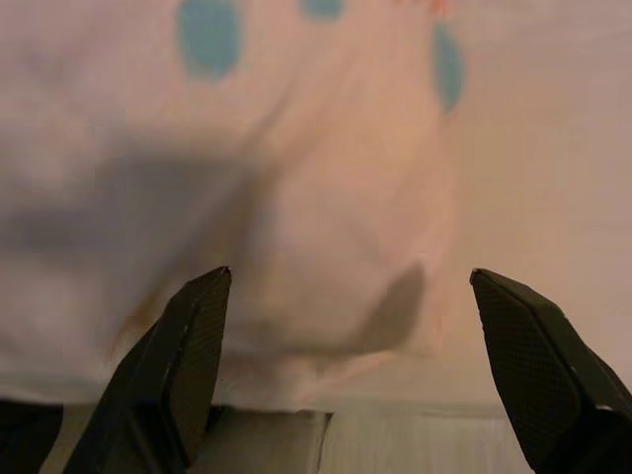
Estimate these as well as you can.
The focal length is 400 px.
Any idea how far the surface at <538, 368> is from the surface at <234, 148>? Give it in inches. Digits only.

3.2

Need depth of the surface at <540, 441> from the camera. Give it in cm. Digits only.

7.7

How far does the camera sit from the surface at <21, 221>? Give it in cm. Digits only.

9.8

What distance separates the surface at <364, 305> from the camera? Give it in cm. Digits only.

12.7

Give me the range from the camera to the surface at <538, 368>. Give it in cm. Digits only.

7.9

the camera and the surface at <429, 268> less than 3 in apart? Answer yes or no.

No.

